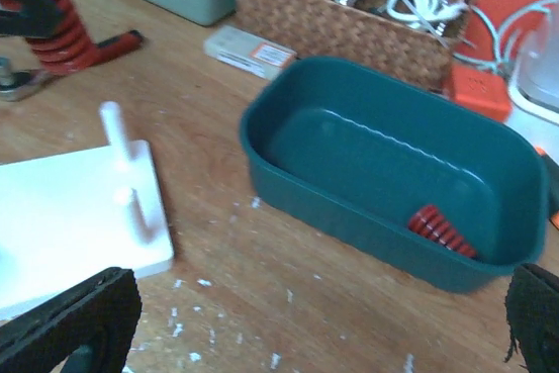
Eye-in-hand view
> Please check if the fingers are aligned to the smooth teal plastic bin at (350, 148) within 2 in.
no
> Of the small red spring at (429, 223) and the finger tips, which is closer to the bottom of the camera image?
the finger tips
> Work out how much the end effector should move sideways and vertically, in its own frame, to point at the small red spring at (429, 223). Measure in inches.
3.3 in to the right and 4.9 in down
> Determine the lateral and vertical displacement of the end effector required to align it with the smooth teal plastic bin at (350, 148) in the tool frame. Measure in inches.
1.0 in to the right and 4.1 in down
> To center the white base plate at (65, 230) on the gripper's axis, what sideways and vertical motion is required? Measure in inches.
7.2 in to the left and 4.1 in down
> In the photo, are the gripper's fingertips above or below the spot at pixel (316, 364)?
above
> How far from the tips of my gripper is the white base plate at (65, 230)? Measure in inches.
10.1 in
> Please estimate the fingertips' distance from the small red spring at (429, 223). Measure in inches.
9.4 in
